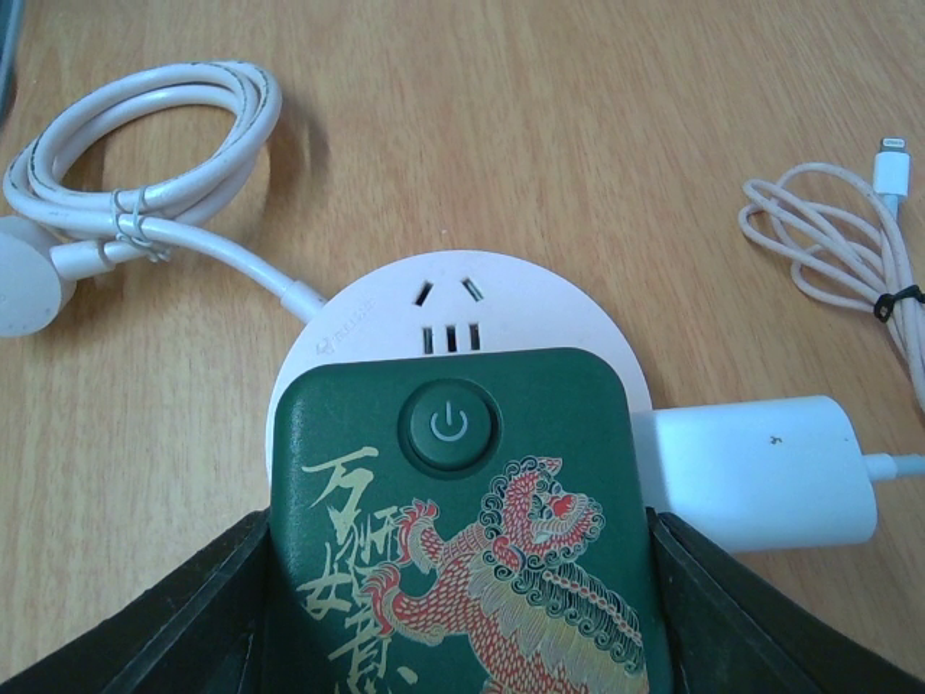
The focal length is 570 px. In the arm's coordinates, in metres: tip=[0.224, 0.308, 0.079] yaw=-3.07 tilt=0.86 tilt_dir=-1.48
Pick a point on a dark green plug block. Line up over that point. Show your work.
Dark green plug block: at (463, 537)
Where the gripper would land: (462, 544)
Offset right in the image: about 0.001 m
Offset up in the image: about -0.001 m
Image right, in the arm's axes = (cos(yaw), sin(yaw)) = (cos(-3.07), sin(-3.07)) = (-0.997, -0.072)
Image up, in the arm's axes = (-sin(yaw), cos(yaw)) = (0.072, -0.997)
Move = offset right * image right + offset up * image up = 0.001 * (-0.997, -0.072) + (-0.001) * (0.072, -0.997) = (-0.001, 0.001) m
Target = tip + move = (0.224, 0.308) + (-0.001, 0.001) = (0.223, 0.309) m
Distance to move = sqrt((-0.001)^2 + 0.001^2) = 0.001 m
Lined up to begin with (within 0.02 m)? 0.001 < 0.02, so yes
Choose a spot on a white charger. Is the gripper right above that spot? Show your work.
White charger: at (759, 474)
Where the gripper would land: (462, 544)
Offset right in the image: about 0.051 m
Offset up in the image: about 0.010 m
Image right, in the arm's axes = (cos(yaw), sin(yaw)) = (cos(-3.07), sin(-3.07)) = (-0.997, -0.072)
Image up, in the arm's axes = (-sin(yaw), cos(yaw)) = (0.072, -0.997)
Move = offset right * image right + offset up * image up = 0.051 * (-0.997, -0.072) + 0.010 * (0.072, -0.997) = (-0.050, -0.014) m
Target = tip + move = (0.224, 0.308) + (-0.050, -0.014) = (0.174, 0.294) m
Distance to move = sqrt((-0.050)^2 + (-0.014)^2) = 0.052 m
Lined up (within 0.02 m)? 0.052 >= 0.02, so no
